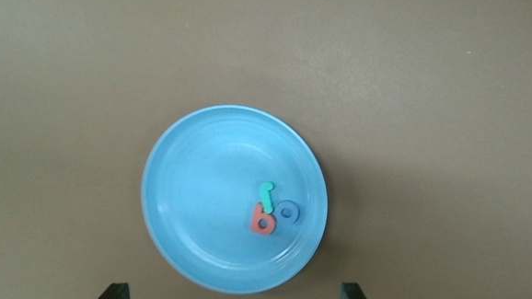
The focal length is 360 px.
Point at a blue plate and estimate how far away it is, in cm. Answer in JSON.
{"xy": [210, 165], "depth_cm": 38.6}
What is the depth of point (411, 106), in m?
0.345
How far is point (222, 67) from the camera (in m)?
0.378
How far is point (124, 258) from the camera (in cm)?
42.9
